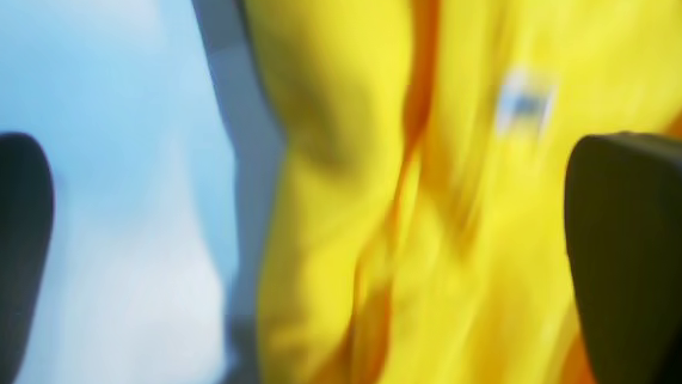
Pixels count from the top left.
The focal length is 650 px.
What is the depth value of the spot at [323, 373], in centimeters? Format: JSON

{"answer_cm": 14.8}

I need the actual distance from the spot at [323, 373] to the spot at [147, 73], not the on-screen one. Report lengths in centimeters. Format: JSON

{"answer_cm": 7.8}

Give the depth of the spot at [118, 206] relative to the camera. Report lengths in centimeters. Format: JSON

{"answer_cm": 13.6}

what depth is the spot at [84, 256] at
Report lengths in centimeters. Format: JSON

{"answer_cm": 13.3}

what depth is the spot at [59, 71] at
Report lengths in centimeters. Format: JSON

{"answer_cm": 13.2}

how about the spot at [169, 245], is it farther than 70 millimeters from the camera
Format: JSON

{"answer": true}

